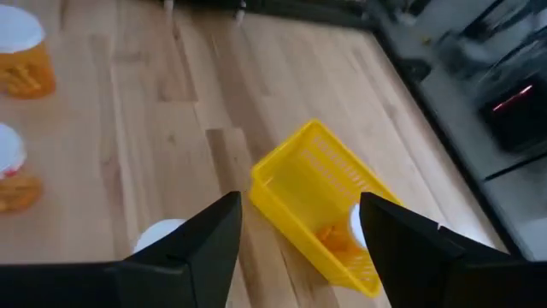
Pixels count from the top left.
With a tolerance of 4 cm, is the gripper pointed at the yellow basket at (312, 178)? no
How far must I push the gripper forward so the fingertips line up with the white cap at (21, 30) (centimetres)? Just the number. 13.8
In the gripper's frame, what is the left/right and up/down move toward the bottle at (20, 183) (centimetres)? left: 19.3, down: 3.2
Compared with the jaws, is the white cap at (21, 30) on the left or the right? left
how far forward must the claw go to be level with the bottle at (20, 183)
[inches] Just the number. 3.0
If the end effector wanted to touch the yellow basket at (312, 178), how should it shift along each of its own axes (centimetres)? right: 3.0, down: 9.0, forward: 20.9
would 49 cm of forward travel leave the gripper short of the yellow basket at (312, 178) no
